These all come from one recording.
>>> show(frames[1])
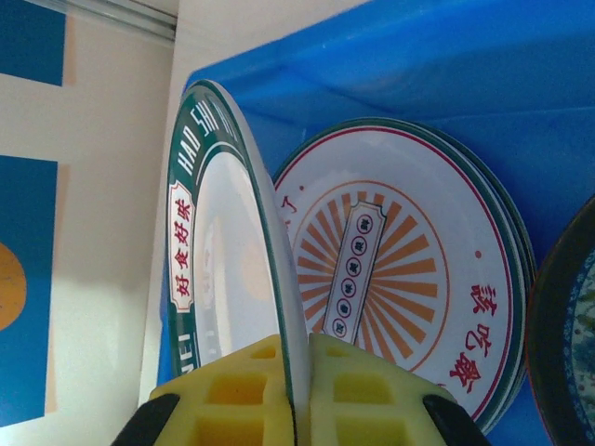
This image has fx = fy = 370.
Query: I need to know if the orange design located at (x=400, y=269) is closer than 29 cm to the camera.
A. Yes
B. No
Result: A.
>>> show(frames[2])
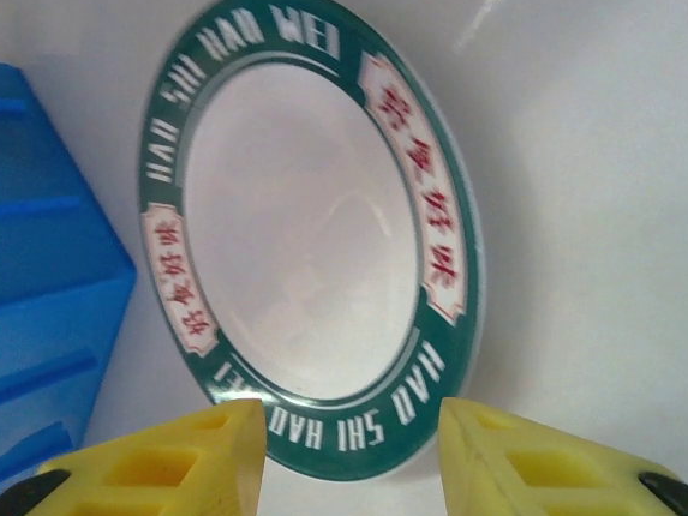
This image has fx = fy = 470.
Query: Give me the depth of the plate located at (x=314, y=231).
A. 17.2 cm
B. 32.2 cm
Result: A.
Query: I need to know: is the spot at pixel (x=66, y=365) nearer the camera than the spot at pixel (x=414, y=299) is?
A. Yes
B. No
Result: B.
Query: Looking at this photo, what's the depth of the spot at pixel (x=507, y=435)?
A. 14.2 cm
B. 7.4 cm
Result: B.
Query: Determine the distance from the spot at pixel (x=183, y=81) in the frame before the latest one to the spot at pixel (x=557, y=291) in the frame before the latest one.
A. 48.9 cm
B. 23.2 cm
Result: A.
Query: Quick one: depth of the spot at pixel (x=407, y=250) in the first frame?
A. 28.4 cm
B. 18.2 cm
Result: B.
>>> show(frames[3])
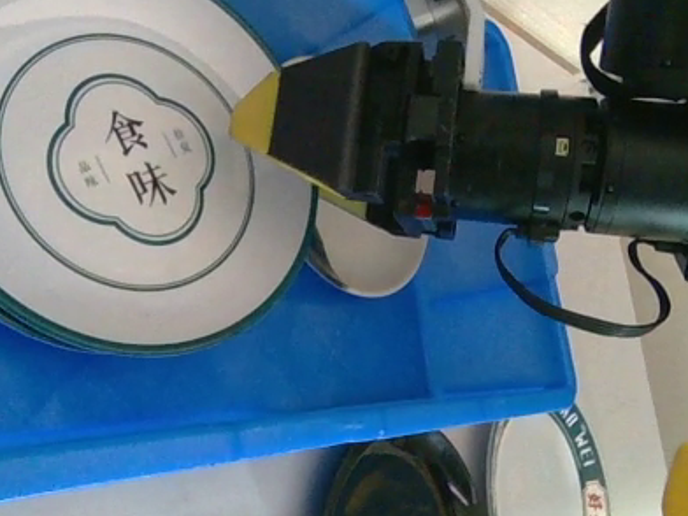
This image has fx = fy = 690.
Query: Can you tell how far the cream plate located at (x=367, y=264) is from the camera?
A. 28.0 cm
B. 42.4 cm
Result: B.
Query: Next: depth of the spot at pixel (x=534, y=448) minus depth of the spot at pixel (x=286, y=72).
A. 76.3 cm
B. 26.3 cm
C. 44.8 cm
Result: B.
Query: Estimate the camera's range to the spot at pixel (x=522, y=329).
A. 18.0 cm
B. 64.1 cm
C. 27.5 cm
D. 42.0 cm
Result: D.
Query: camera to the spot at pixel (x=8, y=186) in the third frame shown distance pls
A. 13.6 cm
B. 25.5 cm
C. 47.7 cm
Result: B.
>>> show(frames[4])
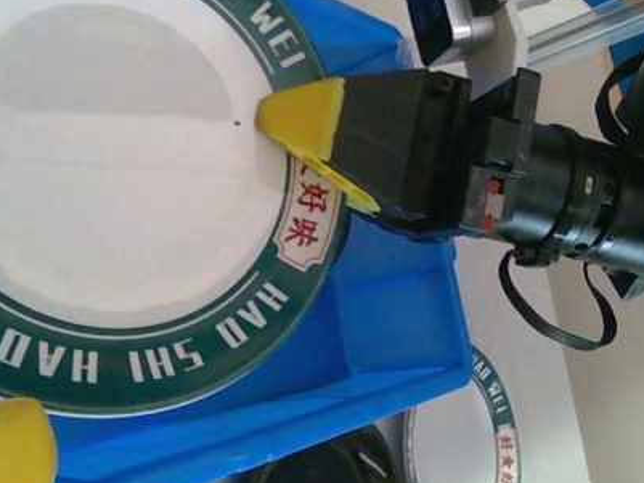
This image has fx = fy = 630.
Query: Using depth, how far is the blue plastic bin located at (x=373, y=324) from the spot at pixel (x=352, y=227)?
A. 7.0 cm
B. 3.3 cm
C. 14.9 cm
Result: A.
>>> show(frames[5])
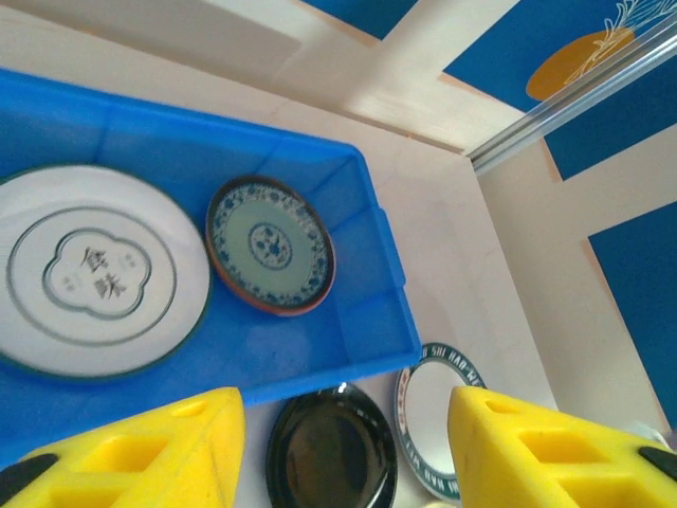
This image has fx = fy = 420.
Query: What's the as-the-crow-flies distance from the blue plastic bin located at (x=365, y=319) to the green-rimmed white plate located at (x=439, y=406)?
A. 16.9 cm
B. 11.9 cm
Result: A.
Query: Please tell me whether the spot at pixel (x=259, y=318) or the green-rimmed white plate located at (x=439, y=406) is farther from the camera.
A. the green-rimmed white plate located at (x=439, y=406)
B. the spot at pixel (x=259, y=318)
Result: A.
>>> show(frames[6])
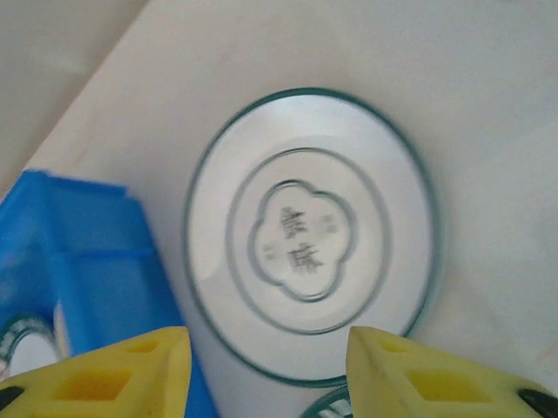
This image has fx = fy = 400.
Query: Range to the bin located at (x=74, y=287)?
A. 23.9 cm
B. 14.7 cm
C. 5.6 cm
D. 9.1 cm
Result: A.
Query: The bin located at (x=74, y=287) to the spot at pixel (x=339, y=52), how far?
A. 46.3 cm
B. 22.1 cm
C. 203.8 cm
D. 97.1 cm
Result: B.
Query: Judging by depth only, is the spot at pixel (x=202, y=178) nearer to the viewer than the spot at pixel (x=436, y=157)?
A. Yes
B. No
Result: B.
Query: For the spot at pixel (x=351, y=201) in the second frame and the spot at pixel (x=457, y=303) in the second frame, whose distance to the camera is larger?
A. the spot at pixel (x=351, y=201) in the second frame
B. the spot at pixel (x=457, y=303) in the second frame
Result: A.
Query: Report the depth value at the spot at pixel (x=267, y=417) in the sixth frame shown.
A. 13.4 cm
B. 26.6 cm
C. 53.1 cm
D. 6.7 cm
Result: B.
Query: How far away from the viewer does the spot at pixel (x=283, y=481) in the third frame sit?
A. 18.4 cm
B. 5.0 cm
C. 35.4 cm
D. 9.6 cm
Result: C.
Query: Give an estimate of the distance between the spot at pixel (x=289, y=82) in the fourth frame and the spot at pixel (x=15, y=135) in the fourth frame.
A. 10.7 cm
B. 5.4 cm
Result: A.
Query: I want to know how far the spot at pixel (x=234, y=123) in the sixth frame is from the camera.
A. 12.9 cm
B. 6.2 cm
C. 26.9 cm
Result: C.
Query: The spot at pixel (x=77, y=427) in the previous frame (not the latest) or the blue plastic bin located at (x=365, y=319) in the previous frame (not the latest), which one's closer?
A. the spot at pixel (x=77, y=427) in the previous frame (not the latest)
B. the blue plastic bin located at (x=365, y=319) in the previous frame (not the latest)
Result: A.
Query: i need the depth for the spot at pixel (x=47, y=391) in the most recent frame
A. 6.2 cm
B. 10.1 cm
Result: A.
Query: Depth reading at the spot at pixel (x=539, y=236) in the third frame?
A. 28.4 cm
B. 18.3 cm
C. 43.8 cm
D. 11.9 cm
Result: A.
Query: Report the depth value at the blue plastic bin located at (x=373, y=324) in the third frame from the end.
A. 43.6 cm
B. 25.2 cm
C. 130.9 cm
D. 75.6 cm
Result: A.
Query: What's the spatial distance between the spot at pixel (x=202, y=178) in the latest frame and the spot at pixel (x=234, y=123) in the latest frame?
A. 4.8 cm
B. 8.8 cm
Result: A.
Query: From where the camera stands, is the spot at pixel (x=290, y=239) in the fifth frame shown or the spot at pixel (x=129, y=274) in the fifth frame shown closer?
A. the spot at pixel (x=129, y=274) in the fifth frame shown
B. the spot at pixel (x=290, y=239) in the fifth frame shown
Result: A.
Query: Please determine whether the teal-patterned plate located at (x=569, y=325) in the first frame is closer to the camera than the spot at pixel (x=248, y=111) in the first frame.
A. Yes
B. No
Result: A.
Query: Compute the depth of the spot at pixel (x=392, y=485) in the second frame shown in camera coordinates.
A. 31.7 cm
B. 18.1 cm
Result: B.
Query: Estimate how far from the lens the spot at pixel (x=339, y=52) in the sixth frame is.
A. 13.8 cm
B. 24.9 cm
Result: B.
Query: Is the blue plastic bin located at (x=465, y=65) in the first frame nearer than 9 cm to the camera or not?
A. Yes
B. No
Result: B.
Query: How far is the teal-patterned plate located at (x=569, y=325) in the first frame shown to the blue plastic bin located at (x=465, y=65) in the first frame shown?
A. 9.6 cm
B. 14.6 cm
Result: A.
